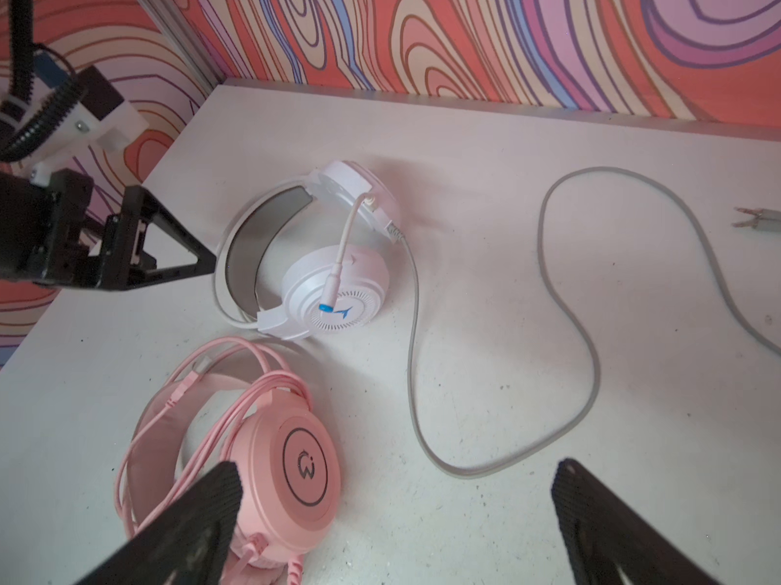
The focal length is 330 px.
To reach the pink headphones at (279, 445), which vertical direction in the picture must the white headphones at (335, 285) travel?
down

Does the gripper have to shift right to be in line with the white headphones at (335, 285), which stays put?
no

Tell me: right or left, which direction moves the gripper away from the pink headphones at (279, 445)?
right

